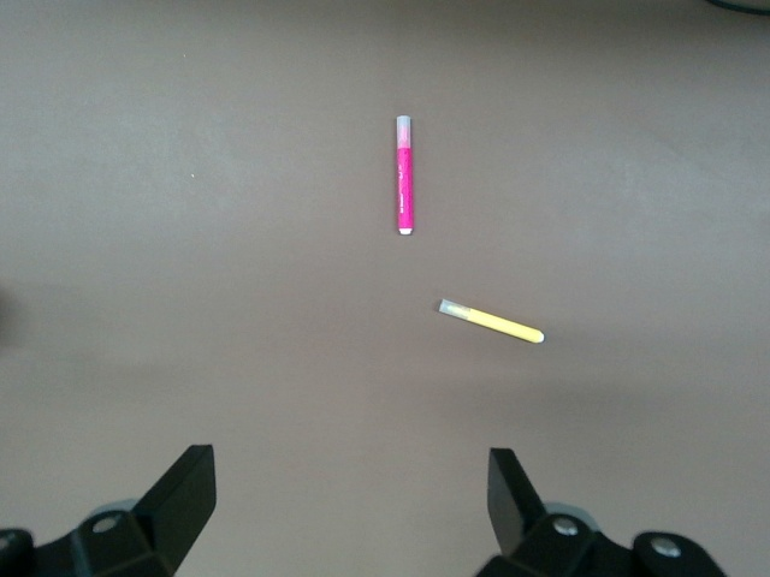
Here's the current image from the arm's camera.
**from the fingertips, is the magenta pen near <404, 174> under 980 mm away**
yes

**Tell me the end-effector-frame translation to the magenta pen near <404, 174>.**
right: 34 mm / up: 148 mm / forward: 388 mm

